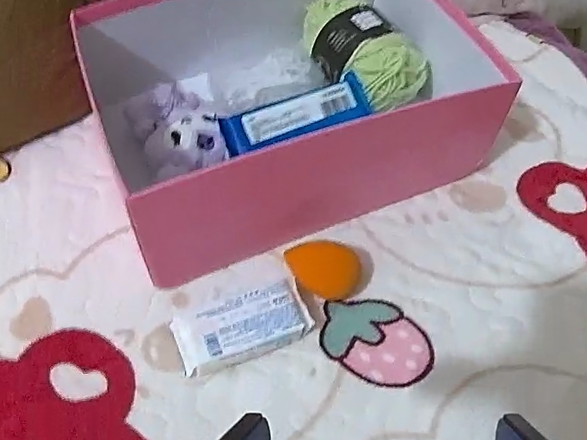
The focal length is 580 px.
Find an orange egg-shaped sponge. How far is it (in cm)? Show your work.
Position in the image: (324, 269)
Edges: (288, 270), (364, 270)
Span in pixels = 364 - 288 = 76 px
True span: about 5.0 cm
Distance = focal length * true span / span in pixels = 580 * 5.0 / 76 = 38.2 cm
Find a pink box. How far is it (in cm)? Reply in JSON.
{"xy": [326, 195], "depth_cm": 38.5}
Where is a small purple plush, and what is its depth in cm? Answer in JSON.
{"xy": [180, 133], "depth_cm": 39.4}
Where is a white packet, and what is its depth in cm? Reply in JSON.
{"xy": [243, 327], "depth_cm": 35.7}
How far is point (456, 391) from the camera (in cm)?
37.4
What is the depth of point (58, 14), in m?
0.348
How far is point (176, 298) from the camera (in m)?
0.379
